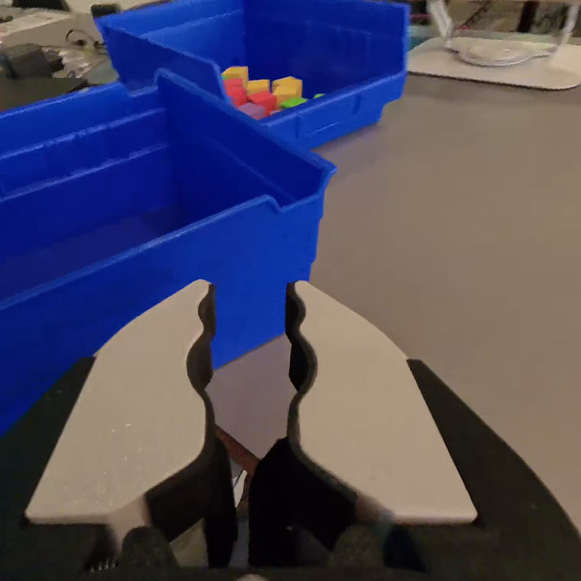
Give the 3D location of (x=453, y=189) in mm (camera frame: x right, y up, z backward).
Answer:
(131, 82, -371)

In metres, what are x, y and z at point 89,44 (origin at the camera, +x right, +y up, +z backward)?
(-0.488, 0.579, -0.984)

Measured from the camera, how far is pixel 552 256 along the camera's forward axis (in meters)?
0.301

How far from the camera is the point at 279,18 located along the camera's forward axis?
21.37 inches

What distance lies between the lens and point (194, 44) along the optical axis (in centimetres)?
56.6

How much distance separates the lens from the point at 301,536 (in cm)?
17.0

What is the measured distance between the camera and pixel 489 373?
0.230m

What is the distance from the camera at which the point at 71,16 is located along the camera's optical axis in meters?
1.288

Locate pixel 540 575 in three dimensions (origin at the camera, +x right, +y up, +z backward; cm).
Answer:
(3.3, -3.9, -5.8)

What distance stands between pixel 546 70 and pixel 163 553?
66.6 centimetres

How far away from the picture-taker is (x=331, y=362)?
3.71 inches

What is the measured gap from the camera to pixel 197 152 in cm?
29.6

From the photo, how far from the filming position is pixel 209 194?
0.999 feet
